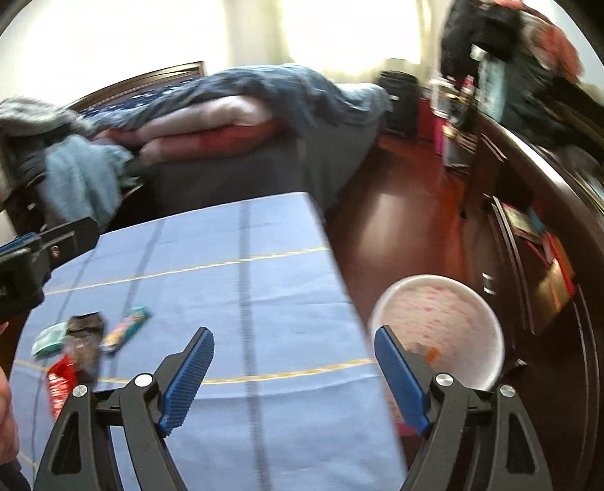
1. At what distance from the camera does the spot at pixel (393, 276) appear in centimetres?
94 centimeters
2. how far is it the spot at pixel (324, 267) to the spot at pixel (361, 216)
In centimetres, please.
101 centimeters
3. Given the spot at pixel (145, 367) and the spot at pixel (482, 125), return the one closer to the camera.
The spot at pixel (145, 367)
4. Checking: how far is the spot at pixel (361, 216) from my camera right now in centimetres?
125 centimeters
